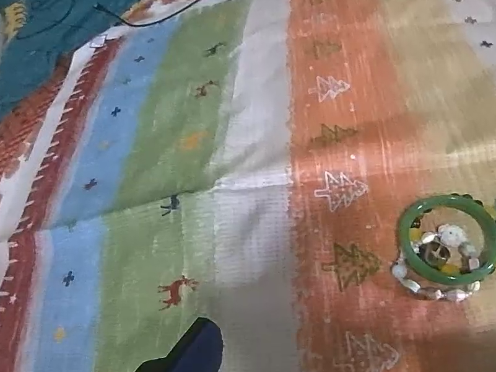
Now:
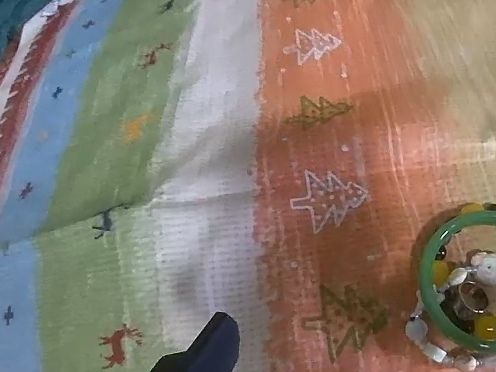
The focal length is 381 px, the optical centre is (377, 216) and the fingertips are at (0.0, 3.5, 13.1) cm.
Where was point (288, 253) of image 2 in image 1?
[312, 223]
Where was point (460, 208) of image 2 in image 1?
[431, 197]
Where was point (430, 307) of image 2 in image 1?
[409, 256]
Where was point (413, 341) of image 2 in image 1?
[397, 279]
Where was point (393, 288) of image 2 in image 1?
[384, 246]
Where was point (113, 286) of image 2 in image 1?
[175, 249]
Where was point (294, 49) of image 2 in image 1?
[315, 91]
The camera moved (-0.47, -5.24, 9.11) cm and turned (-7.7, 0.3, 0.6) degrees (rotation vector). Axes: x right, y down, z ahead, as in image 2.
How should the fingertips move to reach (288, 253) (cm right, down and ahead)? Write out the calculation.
In image 1: (312, 223)
Lens distortion: small
Without the rotation = (312, 223) rotated by (7.7, -0.3, -0.6) degrees = (309, 172)
Disparity in y = 172 - 253 = -81 px
Pixels from centre = 172 - 216 = -44 px
Depth = (focal length * move down - pixels from centre * move ahead) / disparity = (381 * (-5.24) - (-44) * 9.11) / (-81) = (-1996.44 - (-400.84)) / (-81) = -1595.6 / (-81) = 19.7 cm
Right of the camera = (x - centre x) * depth / focal length = (288 - 377) * 19.7 / 381 = -4.6 cm
Down from the camera = (y - centre y) * depth / focal length = (253 - 216) * 19.7 / 381 = 1.9 cm
Offset = (right, down, depth) - fingertips = (-4.6, 1.9, 19.7) - (0.0, 3.5, 13.1) = (-4.6, -1.6, 6.6) cm
Is that point where the fingertips would close? no
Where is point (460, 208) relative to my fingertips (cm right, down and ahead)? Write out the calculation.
In image 1: (431, 197)
Lens distortion: small
Without the rotation = (431, 197) rotated by (7.7, -0.3, -0.6) degrees = (429, 144)
Disparity in y = 144 - 208 = -64 px
Pixels from centre = 144 - 216 = -72 px
Depth = (focal length * move down - pixels from centre * move ahead) / disparity = (381 * (-5.24) - (-72) * 9.11) / (-64) = (-1996.44 - (-655.92)) / (-64) = -1340.52 / (-64) = 20.9 cm
Right of the camera = (x - centre x) * depth / focal length = (460 - 377) * 20.9 / 381 = 4.6 cm
Down from the camera = (y - centre y) * depth / focal length = (208 - 216) * 20.9 / 381 = -0.4 cm
Offset = (right, down, depth) - fingertips = (4.6, -0.4, 20.9) - (0.0, 3.5, 13.1) = (4.6, -3.9, 7.8) cm
Is that point where the fingertips would close? no
